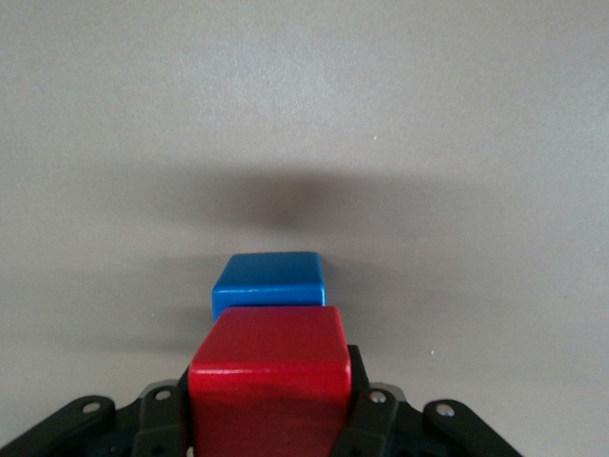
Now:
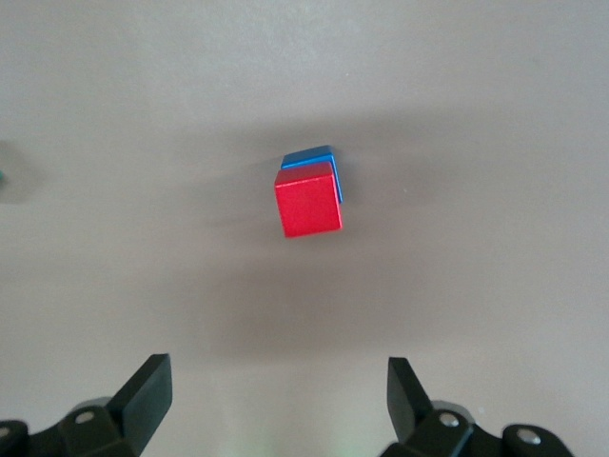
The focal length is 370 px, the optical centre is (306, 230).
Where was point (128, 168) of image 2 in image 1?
out of view
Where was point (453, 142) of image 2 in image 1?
[526, 290]
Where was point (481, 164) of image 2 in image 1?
[561, 333]
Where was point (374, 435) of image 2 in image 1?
out of view
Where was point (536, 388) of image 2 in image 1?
out of view
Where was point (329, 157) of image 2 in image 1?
[317, 291]
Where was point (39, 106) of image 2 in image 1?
out of view
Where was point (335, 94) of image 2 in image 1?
[346, 169]
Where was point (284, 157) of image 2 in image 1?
[231, 261]
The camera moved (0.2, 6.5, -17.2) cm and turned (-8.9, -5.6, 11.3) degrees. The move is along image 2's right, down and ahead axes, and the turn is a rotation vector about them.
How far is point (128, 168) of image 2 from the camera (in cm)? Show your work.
In image 1: out of view, so can't triangulate
Depth ≈ 38.6 cm
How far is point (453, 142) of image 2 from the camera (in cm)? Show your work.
In image 1: (526, 290)
Lens distortion: small
Without the rotation = (526, 290) rotated by (8.9, 5.6, -11.3) degrees = (579, 184)
Shift in x = 579 − 453 = 126 px
Pixels from centre = 579 − 306 = 273 px
Depth = (focal length × move right − pixels from centre × move ahead) / shift = (370 × 0.2 − 273 × (-17.2)) / 126 = (74 − (-4695.6)) / 126 = 4769.6 / 126 = 37.9 cm
